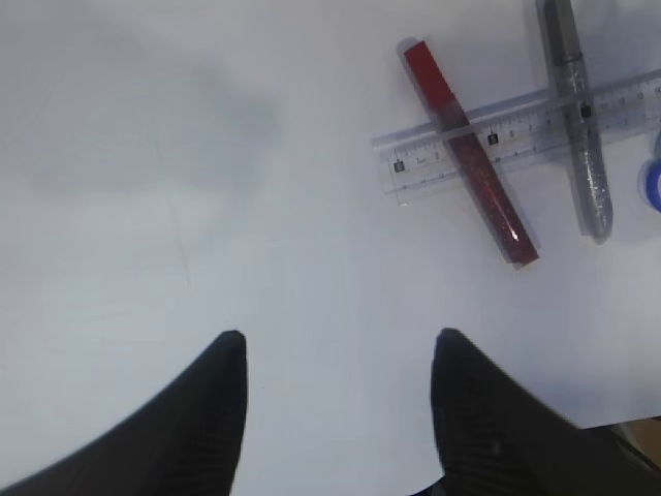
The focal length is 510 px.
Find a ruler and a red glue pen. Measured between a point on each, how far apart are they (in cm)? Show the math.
Ruler: at (520, 131), depth ≈ 26.7 cm
Red glue pen: at (506, 224), depth ≈ 26.4 cm
Difference in the image plane ≈ 4.9 cm
Depth difference = 26.7 - 26.4 = 0.3 cm
Total distance = √(difference in the image plane² + depth difference²) = √(4.9² + 0.3²) = 4.9 cm
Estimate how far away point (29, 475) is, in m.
0.27
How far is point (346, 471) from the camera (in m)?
0.29
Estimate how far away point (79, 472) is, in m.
0.07
